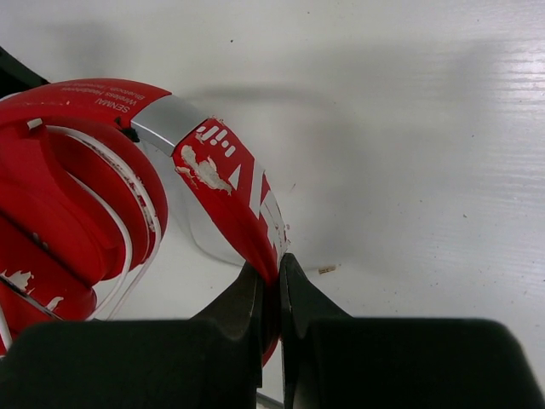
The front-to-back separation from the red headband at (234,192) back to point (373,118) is 12.6 centimeters.
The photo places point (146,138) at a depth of 9.3 centimeters.
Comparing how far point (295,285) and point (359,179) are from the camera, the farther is point (359,179).
